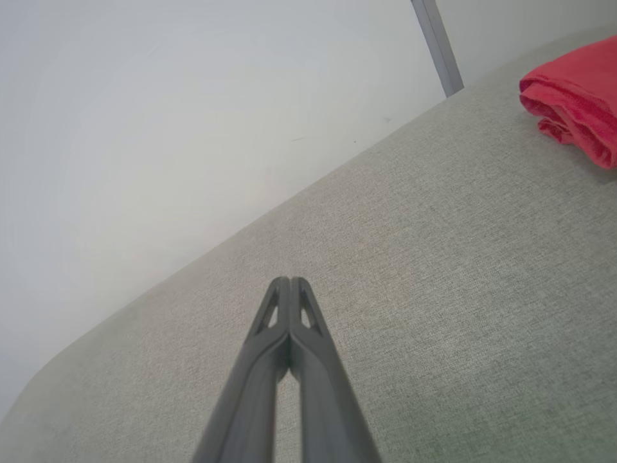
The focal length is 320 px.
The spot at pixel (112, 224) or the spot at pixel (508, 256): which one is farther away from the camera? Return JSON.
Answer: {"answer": "spot at pixel (112, 224)"}
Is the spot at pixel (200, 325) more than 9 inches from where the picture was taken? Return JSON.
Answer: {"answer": true}
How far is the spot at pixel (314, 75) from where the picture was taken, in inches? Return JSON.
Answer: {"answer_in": 20.0}
